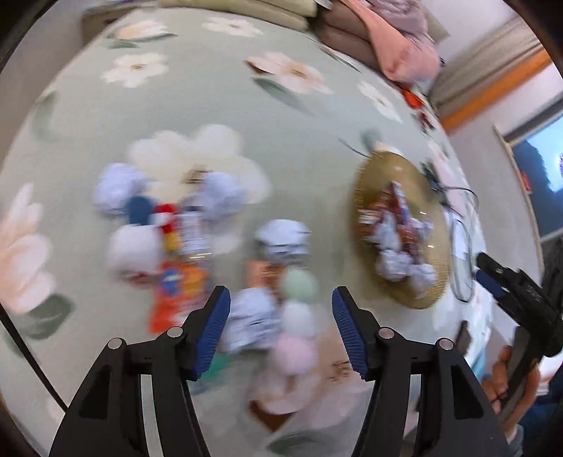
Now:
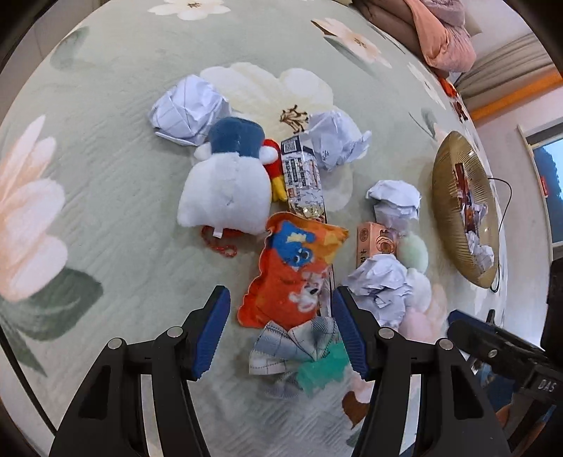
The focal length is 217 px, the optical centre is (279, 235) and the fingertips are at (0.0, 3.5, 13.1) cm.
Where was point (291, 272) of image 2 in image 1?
[171, 300]
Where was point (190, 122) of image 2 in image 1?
[113, 200]
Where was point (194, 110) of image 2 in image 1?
[115, 191]
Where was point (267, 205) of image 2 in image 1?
[158, 256]
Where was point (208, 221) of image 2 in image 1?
[122, 268]
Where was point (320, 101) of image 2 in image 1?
[225, 153]
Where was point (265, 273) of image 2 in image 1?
[160, 300]
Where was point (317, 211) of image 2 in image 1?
[194, 257]
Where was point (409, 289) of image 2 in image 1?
[279, 318]
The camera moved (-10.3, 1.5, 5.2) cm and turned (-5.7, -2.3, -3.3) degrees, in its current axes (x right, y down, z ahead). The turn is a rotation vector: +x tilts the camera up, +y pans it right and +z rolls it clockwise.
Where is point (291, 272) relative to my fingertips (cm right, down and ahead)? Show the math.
In image 1: (171, 300)
Lens distortion: too large to triangulate
Estimated depth: about 13.3 cm
Right of the camera = (x - centre x) * depth / focal length = (291 - 279) * 13.3 / 217 = 0.7 cm
Down from the camera = (y - centre y) * depth / focal length = (272 - 235) * 13.3 / 217 = 2.3 cm
From the fingertips = (right, down, depth) - fingertips = (0.7, 2.3, 13.3) - (0.0, 3.5, 13.1) = (0.7, -1.2, 0.2) cm
Would closing now pinch that exact spot? maybe
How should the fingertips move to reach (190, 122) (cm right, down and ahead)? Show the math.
In image 1: (113, 200)
Lens distortion: too large to triangulate
Estimated depth: about 13.1 cm
Right of the camera: about -6.4 cm
Down from the camera: about -8.1 cm
From the fingertips = (right, down, depth) - fingertips = (-6.4, -8.1, 13.1) - (0.0, 3.5, 13.1) = (-6.4, -11.6, 0.0) cm
Would closing now pinch that exact spot? no
